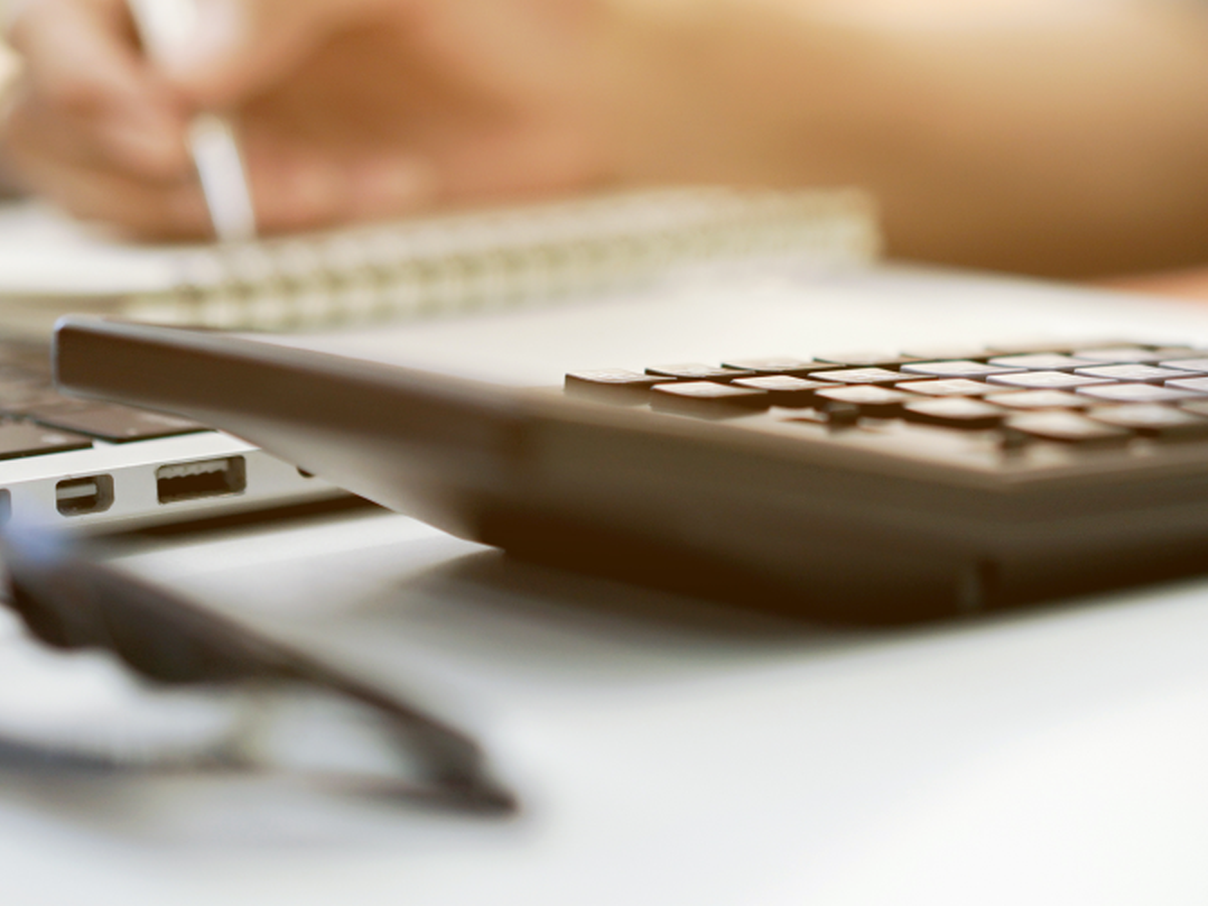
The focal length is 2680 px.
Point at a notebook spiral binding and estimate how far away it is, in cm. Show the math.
Pixel: (510, 255)
Endpoints: (120, 307), (874, 213)
Size in pixels = √((874 - 120)² + (307 - 213)²) = 760 px
Physical size ≈ 14.7 cm
Depth = focal length · physical size / size in pixels = 2680 · 14.7 / 760 = 51.8 cm
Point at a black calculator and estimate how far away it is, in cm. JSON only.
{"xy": [896, 464], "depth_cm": 26.9}
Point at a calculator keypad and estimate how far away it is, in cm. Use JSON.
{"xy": [1051, 397], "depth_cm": 31.0}
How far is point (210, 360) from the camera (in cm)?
28.3
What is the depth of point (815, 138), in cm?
69.8
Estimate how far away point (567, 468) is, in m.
0.261
